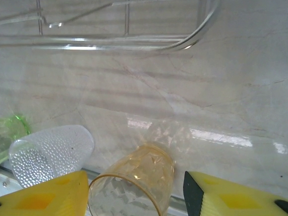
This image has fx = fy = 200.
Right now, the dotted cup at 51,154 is 13.6 cm from the gripper tips.
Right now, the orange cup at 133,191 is 9.9 cm from the gripper tips.
